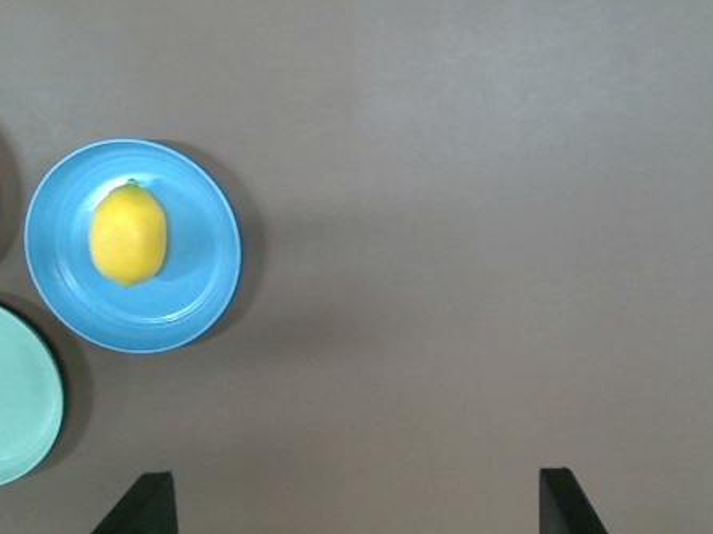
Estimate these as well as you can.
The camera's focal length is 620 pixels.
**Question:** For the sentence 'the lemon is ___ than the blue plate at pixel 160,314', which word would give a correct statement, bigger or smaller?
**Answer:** smaller

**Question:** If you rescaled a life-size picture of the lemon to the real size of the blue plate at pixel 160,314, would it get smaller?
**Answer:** no

